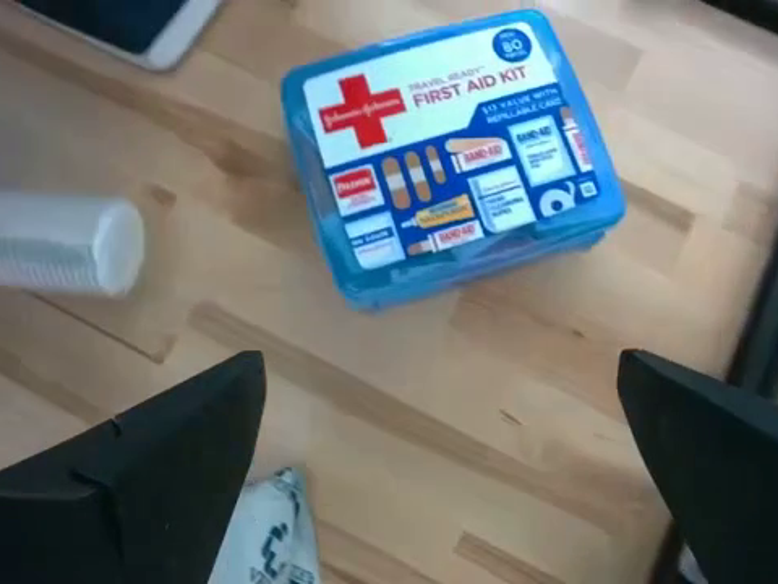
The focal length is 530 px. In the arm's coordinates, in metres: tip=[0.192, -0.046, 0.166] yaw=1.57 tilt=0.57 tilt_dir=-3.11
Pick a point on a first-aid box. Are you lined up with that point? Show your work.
First-aid box: at (451, 154)
Where the gripper would land: (435, 392)
Error right in the picture ≈ 0.008 m
Error up in the picture ≈ 0.118 m
Picture right, in the arm's axes = (cos(yaw), sin(yaw)) = (cos(1.57), sin(1.57)) = (0.001, 1.000)
Picture up, in the arm's axes = (-sin(yaw), cos(yaw)) = (-1.000, 0.001)
Move = error right * picture right + error up * picture up = 0.008 * (0.001, 1.000) + 0.118 * (-1.000, 0.001) = (-0.118, 0.008) m
Goal = tip + move = (0.192, -0.046) + (-0.118, 0.008) = (0.074, -0.038) m
Length of the move = sqrt((-0.118)^2 + 0.008^2) = 0.118 m
Lined up (within 0.02 m)? 0.118 >= 0.02, so no
